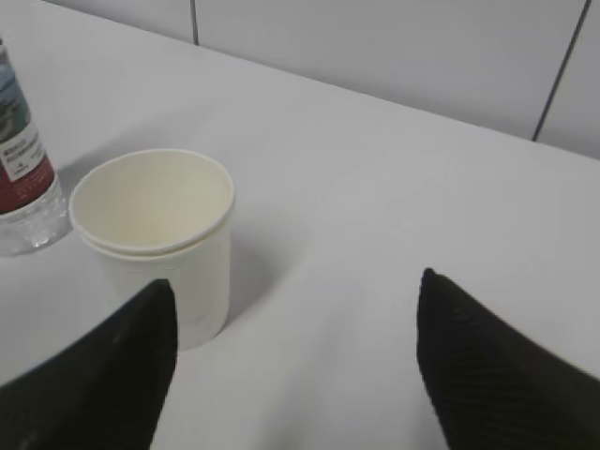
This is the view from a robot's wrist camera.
Operator question: is the bottle at (23, 178) on the right of the gripper?
[A] Yes
[B] No
[B] No
What's the approach distance from the fingertips to the bottle at (23, 178)?
[A] 6.2 inches
[B] 2.9 inches
[A] 6.2 inches
